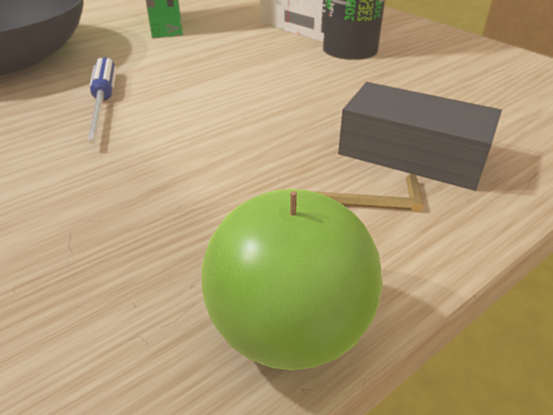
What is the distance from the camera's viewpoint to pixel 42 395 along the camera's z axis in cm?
20.5

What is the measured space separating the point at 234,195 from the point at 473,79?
285 millimetres

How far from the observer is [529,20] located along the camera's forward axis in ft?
6.611

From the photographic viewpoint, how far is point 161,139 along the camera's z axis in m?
0.370

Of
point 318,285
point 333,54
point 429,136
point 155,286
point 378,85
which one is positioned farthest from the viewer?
point 333,54

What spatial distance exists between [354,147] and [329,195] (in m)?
0.059

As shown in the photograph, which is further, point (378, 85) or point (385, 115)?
point (378, 85)

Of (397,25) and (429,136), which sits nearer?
(429,136)

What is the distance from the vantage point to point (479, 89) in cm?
43.9

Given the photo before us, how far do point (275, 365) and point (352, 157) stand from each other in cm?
19.7

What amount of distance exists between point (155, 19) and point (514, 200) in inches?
16.46

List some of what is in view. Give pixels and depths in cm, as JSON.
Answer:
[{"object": "hex key", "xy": [383, 201], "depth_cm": 30.0}, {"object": "block", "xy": [418, 133], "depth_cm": 31.3}]

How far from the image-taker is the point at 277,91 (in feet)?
1.430

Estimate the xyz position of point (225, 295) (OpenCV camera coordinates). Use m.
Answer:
(-0.019, 0.033, 0.180)

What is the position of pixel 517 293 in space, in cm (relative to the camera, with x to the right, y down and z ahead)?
(57.5, 20.5, 112.7)

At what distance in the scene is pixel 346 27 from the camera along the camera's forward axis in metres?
0.473

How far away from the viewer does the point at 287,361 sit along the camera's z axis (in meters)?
0.184

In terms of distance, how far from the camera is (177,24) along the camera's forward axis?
1.763 feet
